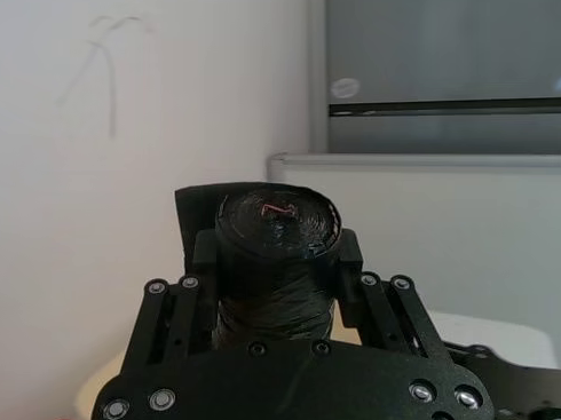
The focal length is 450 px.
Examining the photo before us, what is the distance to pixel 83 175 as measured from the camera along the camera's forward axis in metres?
0.50

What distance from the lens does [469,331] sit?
0.68m

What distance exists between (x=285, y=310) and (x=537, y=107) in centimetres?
115.1

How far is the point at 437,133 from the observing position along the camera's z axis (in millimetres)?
1166

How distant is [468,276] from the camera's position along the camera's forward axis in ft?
2.85

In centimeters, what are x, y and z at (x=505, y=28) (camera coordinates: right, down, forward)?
(53.0, -43.0, 106.5)

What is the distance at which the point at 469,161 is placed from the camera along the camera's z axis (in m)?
0.82

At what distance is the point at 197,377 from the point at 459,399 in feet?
0.20

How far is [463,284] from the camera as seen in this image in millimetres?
876

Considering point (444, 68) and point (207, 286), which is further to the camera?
point (444, 68)

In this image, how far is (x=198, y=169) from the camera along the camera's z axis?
70.8 centimetres

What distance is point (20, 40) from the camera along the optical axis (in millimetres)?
423

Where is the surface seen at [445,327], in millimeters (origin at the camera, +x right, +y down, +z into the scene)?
(253, 180, 693)

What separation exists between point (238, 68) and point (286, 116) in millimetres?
232

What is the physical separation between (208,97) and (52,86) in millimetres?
297

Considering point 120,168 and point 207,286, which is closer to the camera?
point 207,286

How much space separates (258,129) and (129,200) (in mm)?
378

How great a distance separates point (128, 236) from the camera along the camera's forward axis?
57.3 cm

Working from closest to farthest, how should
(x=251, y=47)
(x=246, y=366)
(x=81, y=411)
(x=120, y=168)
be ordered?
1. (x=246, y=366)
2. (x=81, y=411)
3. (x=120, y=168)
4. (x=251, y=47)

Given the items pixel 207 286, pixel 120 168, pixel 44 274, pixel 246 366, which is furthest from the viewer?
pixel 120 168

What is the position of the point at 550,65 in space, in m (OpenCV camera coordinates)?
(0.632, -0.339, 1.060)

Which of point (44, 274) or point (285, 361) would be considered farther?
point (44, 274)

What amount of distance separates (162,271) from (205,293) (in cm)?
51.3
